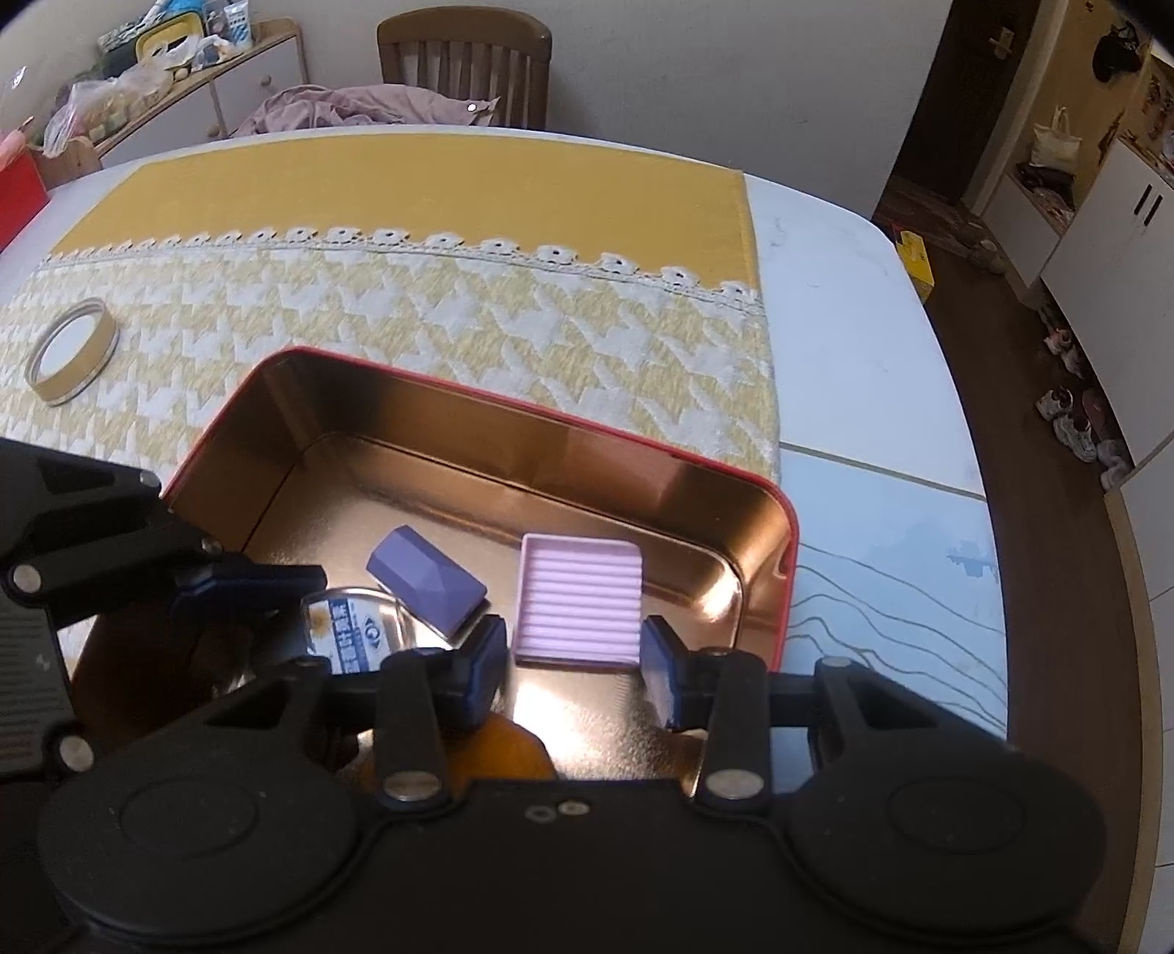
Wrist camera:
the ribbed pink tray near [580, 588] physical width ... 1.6 inches
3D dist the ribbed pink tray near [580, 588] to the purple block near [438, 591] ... 1.8 inches
